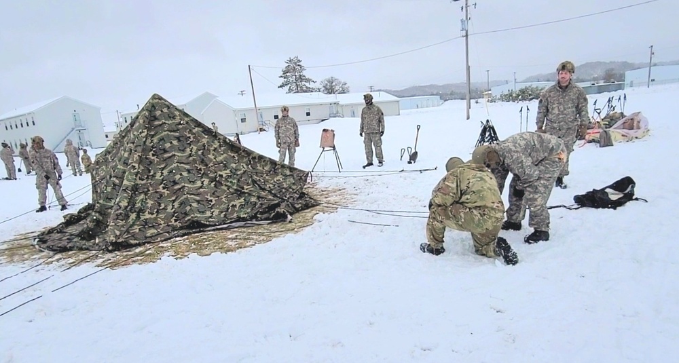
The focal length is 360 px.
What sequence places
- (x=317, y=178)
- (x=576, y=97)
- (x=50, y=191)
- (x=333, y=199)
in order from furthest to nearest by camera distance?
1. (x=50, y=191)
2. (x=317, y=178)
3. (x=333, y=199)
4. (x=576, y=97)

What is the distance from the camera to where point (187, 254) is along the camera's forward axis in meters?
4.10

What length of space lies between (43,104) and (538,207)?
1618 inches

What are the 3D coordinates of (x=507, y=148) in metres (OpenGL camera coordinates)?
(1.57, 0.31, -3.37)

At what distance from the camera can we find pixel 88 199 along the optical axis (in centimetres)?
858

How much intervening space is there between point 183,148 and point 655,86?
42707mm

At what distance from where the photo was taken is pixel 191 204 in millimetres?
4984

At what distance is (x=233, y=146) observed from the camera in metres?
5.51

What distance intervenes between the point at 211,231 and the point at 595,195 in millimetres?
4821

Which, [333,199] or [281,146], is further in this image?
[281,146]

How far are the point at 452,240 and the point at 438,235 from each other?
40 cm

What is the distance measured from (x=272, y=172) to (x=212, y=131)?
111 centimetres

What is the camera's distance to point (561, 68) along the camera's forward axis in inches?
189

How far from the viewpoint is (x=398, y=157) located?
9.95 metres

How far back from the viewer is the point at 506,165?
3.44m

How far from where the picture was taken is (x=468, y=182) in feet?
10.5

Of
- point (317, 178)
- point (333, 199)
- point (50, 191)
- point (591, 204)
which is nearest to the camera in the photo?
point (591, 204)

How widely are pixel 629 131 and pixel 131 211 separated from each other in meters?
10.3

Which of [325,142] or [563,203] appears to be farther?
[325,142]

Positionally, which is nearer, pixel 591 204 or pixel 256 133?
pixel 591 204

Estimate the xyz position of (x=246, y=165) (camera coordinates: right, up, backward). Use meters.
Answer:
(-1.43, 0.25, -5.57)

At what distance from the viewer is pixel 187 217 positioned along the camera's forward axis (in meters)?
4.93

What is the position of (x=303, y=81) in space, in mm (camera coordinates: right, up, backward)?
(-5029, 14176, -50812)
